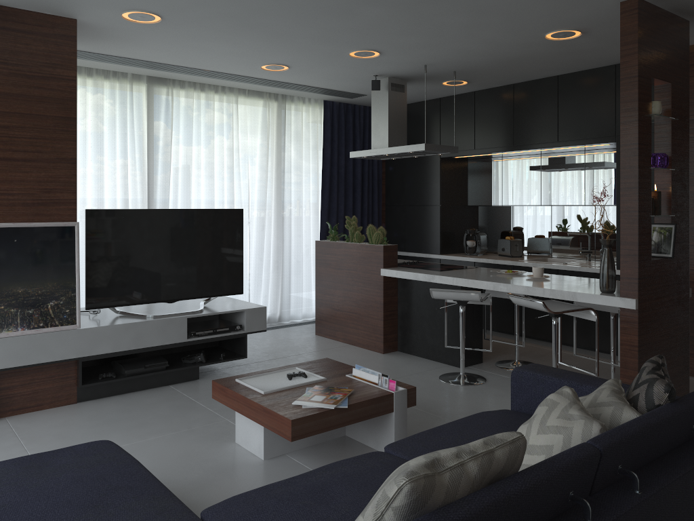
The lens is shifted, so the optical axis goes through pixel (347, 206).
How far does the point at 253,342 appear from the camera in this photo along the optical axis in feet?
18.9

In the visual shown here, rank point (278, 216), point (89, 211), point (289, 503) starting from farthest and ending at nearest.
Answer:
1. point (278, 216)
2. point (89, 211)
3. point (289, 503)

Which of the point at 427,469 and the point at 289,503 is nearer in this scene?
the point at 427,469

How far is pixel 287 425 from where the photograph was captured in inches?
108

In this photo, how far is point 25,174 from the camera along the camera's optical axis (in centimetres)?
379

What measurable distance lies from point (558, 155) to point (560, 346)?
252 centimetres

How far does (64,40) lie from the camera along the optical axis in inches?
155

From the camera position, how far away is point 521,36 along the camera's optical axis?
440 cm

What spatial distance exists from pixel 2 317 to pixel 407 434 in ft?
8.38

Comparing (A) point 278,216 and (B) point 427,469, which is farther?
(A) point 278,216

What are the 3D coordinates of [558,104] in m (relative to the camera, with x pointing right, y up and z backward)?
(2.00, 0.97, -5.67)

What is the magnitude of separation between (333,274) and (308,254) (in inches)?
44.1

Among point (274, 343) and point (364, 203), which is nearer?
point (274, 343)

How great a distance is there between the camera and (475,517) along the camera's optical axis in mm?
1389

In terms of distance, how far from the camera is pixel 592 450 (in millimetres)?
1732

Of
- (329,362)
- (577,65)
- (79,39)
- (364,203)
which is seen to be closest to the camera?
(329,362)

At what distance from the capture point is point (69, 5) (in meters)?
3.71

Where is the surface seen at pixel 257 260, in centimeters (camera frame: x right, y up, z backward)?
(-97, -59, -653)

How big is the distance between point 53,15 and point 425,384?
3.60 meters

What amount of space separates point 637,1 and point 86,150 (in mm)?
4564

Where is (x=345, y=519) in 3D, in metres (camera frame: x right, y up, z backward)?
(0.00, -0.98, -1.88)

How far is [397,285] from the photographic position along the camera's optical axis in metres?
5.42

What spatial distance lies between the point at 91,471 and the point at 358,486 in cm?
101
